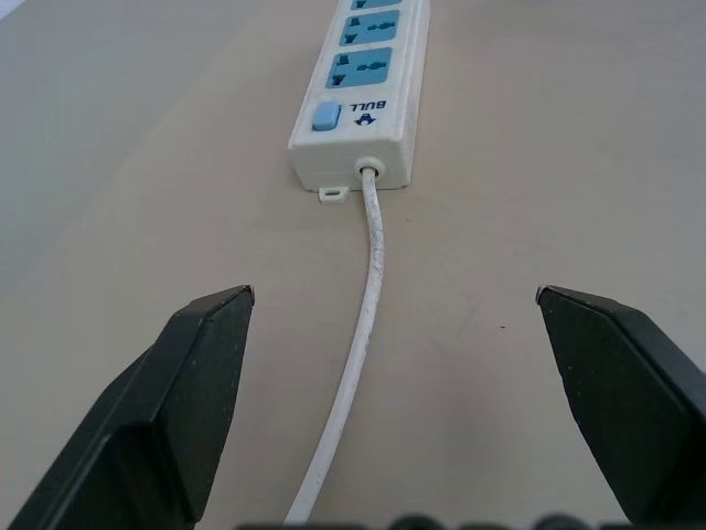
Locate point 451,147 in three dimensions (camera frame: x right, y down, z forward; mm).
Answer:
(52, -63, 230)

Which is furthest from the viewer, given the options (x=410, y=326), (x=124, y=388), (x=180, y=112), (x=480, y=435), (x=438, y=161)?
(x=180, y=112)

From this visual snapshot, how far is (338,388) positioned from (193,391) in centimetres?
10.2

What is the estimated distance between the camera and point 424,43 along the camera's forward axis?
26.7cm

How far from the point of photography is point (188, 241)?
0.770 ft

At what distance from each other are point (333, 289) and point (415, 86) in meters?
0.123

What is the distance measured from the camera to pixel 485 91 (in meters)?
0.248

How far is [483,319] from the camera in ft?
0.557

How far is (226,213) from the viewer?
239 mm

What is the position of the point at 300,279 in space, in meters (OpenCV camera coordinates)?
(-0.025, 0.006, 0.201)

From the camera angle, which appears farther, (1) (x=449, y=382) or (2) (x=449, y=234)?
(2) (x=449, y=234)

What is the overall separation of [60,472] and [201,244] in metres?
0.185

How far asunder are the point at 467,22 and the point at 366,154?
6.21 inches

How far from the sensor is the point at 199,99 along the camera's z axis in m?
0.311

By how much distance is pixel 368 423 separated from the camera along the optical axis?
0.154 m

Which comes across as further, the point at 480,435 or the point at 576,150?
the point at 576,150

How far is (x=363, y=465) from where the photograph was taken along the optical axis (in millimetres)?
145

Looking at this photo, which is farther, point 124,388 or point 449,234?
point 449,234

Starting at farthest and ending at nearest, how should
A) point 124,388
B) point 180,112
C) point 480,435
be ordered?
point 180,112, point 480,435, point 124,388

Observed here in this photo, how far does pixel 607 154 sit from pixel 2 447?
1.011 ft

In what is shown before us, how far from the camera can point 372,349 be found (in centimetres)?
17.2

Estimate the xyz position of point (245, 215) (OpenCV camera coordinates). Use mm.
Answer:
(-58, -28, 235)

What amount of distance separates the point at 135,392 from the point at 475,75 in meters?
0.259
